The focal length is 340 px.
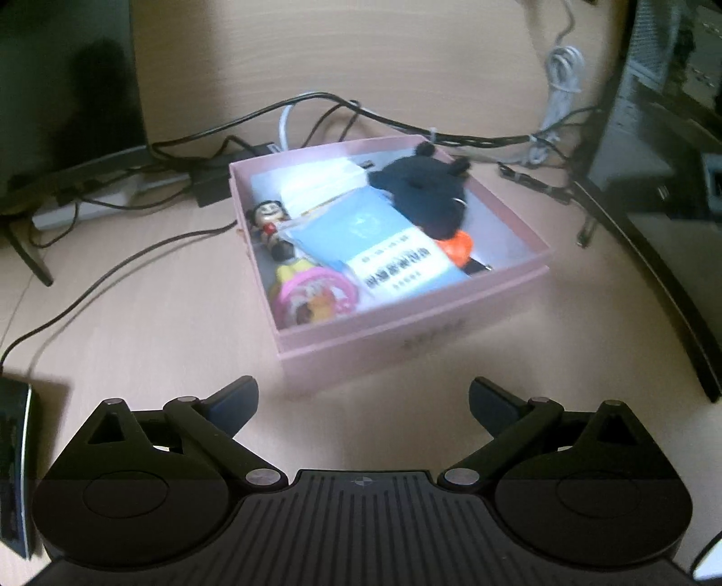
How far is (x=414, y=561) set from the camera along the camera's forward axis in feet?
0.128

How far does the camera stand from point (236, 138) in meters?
0.335

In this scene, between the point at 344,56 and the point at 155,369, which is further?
the point at 344,56

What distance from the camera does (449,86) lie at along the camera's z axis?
0.349 meters

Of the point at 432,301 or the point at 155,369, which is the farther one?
the point at 155,369

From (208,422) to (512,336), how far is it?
0.745 ft

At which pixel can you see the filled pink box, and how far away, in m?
(406,336), 0.199 m

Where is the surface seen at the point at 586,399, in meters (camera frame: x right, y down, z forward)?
(0.171, 0.078, 0.208)

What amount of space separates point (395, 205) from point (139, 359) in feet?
0.769

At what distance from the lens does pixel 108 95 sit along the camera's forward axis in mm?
176

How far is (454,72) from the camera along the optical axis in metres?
0.335

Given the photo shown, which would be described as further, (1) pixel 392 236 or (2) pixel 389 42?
(2) pixel 389 42

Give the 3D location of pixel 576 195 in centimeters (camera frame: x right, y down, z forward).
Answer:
(30.5, -14.5, 39.4)

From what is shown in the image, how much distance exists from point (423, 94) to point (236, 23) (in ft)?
0.784

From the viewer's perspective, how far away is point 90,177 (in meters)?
0.217

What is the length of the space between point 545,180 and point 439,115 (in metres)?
0.180

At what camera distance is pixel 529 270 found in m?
0.211

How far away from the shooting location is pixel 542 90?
0.354 meters
